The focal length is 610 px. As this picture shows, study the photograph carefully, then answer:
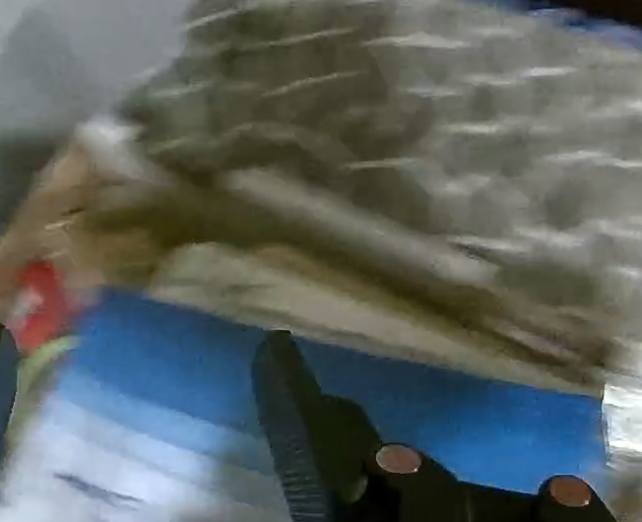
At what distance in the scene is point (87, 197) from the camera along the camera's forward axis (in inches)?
9.79

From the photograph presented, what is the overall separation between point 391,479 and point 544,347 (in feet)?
0.362

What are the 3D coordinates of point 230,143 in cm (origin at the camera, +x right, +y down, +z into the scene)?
(-4.4, -5.8, 29.5)

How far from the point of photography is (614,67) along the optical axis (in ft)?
0.845

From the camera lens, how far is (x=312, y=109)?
290mm

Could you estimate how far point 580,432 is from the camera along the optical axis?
150 millimetres

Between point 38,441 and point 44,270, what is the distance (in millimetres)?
84

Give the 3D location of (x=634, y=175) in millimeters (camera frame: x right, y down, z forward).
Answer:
(140, -30, 238)

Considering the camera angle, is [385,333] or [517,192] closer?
[385,333]

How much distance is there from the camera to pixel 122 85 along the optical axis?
51.2 cm

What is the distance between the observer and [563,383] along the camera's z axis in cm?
16.3

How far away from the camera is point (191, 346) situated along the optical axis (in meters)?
0.187

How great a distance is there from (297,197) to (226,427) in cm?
7.9

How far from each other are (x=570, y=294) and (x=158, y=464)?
16.5 cm

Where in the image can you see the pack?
(246, 413)

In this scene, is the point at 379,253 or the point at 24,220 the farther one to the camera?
the point at 24,220

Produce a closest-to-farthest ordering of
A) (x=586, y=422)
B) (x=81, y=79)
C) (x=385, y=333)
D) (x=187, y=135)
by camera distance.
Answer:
1. (x=586, y=422)
2. (x=385, y=333)
3. (x=187, y=135)
4. (x=81, y=79)

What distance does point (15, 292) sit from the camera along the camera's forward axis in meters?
0.240
